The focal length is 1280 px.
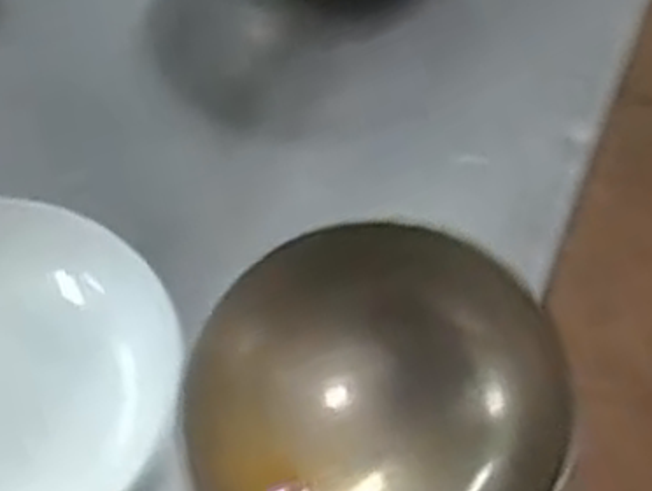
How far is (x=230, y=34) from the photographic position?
0.942 metres

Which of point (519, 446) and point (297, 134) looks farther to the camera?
point (297, 134)

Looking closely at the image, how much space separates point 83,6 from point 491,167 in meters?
0.309

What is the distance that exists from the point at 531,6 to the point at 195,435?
578 millimetres

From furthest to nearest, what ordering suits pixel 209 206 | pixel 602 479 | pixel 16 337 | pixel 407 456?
pixel 602 479
pixel 209 206
pixel 16 337
pixel 407 456

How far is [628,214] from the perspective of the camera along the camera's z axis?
6.236ft

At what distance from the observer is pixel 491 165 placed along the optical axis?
2.829 ft

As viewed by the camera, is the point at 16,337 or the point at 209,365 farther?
the point at 16,337

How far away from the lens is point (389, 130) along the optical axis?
87.3cm

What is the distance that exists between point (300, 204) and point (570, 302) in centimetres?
110.6

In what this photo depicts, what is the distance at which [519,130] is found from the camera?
876 mm

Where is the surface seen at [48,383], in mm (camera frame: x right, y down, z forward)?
(-151, 75, 693)

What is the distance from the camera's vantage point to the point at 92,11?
896 millimetres

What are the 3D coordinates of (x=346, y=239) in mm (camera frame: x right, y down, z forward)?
(8, -2, 493)

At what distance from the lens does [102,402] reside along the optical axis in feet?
2.253

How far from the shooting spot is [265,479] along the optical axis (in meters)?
0.481

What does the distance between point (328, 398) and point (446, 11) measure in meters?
0.543

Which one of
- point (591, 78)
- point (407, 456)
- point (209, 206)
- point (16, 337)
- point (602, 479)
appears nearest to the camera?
point (407, 456)

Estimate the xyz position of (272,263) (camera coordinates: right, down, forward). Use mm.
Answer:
(-20, 7, 487)

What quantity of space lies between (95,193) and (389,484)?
1.296ft

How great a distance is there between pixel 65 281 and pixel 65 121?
0.613ft

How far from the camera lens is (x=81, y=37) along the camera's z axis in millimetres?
883
